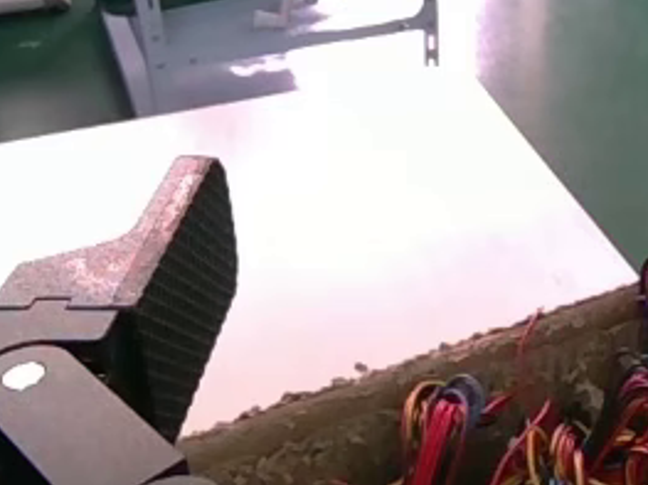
Operator: For this image, determine the depth of the spot at column 284, row 116.
Robot: 42.7 in
Operator: For this image, determine the depth of the spot at column 296, row 148.
Robot: 41.0 in
Operator: For this image, determine the depth of the spot at column 444, row 336.
Robot: 33.0 in
Operator: For this image, determine the depth of the spot at column 553, row 267.
Robot: 35.3 in
Operator: For this image, determine the depth of the spot at column 646, row 112.
Robot: 88.3 in
Operator: For this image, determine the depth of the spot at column 545, row 11.
Robot: 103.6 in
Operator: Give me the depth of the spot at column 454, row 414.
Robot: 16.6 in
